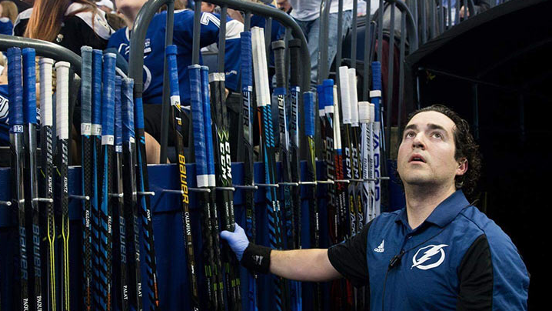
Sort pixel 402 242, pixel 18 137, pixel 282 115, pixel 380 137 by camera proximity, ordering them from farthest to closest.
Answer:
1. pixel 380 137
2. pixel 282 115
3. pixel 402 242
4. pixel 18 137

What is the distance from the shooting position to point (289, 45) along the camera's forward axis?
3415 mm

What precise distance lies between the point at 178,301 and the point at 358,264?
0.87 metres

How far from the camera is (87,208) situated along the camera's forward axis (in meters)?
2.31

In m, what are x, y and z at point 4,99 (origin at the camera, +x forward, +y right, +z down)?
(2.66, -1.18, -0.24)

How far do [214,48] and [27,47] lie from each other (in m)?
2.44

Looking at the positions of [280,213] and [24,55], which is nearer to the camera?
[24,55]

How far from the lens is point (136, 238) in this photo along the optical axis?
244cm

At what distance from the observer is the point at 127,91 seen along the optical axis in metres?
2.40

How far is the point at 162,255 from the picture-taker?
274 cm

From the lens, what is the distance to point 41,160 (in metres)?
2.21

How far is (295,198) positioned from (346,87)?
796mm

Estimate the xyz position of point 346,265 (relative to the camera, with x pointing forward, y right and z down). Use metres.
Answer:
(2.88, 0.34, 0.54)

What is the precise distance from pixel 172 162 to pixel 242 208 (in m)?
0.44

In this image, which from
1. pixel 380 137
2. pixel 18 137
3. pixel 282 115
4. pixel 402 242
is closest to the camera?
pixel 18 137

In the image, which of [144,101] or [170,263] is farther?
[144,101]

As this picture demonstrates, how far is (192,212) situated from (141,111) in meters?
0.61

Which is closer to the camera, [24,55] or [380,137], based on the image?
[24,55]

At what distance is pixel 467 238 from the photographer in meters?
2.27

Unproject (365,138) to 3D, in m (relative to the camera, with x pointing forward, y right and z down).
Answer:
(3.78, 0.57, -0.10)

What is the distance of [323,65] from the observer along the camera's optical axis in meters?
3.82

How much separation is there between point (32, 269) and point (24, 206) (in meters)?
0.23

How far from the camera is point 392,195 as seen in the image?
172 inches
